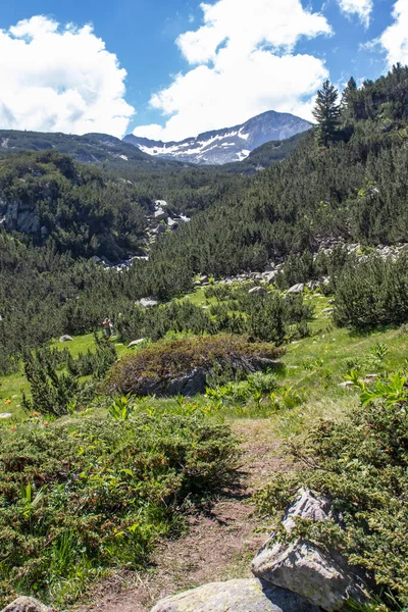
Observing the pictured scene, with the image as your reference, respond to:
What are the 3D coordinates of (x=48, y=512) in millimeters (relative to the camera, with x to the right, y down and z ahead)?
(-1612, 2140, 3781)

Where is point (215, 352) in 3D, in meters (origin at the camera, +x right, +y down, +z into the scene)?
(0.36, 1.44, 11.31)

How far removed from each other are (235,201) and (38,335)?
48.3 metres

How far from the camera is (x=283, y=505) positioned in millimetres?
3266

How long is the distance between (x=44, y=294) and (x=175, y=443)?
151 feet

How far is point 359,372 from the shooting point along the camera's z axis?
8.06 metres

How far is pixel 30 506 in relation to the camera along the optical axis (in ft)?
12.2

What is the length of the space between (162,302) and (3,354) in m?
15.7

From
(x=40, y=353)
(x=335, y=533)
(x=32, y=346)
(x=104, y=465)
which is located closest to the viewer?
(x=335, y=533)

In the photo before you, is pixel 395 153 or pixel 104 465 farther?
pixel 395 153

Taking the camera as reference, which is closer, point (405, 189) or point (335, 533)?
point (335, 533)

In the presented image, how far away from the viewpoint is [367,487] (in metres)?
3.02

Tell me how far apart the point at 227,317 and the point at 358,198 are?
33152mm

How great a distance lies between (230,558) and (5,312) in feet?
135

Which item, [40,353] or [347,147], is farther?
[347,147]

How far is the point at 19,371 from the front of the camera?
2225 centimetres

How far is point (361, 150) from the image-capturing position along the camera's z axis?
57.7 metres

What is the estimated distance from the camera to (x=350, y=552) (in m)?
2.54

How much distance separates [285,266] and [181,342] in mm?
23077

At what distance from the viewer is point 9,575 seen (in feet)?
10.4

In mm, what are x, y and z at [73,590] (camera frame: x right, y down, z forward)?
(-1109, 2423, 3113)

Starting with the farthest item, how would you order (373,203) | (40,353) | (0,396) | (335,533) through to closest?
(373,203), (40,353), (0,396), (335,533)

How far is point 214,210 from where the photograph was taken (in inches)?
2813
